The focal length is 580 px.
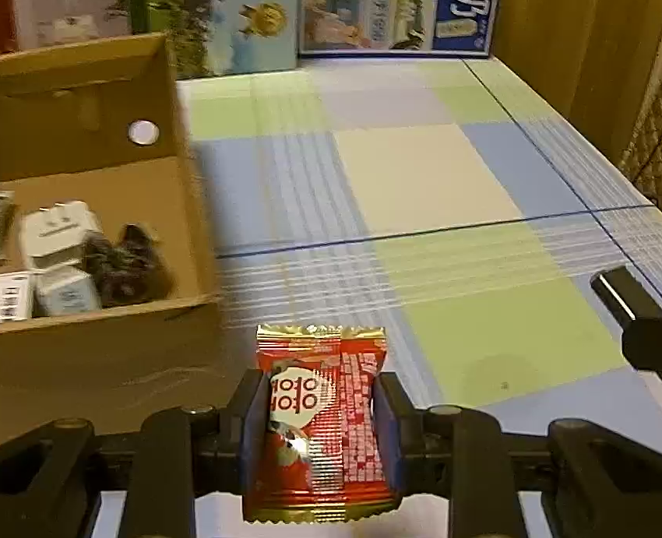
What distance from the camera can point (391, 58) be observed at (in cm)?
75.9

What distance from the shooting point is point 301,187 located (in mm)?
523

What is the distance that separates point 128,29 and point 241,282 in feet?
1.250

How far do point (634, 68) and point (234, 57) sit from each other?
813 mm

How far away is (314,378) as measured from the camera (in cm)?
15.7

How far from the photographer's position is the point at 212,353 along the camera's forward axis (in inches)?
9.77

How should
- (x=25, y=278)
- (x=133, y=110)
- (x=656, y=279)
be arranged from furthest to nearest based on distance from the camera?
(x=133, y=110)
(x=656, y=279)
(x=25, y=278)

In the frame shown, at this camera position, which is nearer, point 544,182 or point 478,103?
point 544,182

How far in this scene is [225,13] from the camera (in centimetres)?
63.2

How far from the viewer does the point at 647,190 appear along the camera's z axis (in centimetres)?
99.5

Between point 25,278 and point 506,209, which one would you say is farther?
point 506,209

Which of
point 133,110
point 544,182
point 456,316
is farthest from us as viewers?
point 544,182

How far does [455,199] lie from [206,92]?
0.327 m

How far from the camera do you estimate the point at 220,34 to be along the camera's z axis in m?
0.649

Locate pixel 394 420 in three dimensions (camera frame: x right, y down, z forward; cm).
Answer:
(1.4, 3.3, 12.2)

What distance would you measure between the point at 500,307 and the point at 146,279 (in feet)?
0.840

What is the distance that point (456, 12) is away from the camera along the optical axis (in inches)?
28.63

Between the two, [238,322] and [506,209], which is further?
[506,209]

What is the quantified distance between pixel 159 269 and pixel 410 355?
18.2cm

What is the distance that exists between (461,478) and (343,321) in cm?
32.3

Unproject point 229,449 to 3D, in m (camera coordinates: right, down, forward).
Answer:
(-0.019, 0.034, 0.104)

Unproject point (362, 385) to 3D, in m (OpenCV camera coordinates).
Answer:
(0.008, 0.031, 0.154)

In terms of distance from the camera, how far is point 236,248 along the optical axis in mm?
456
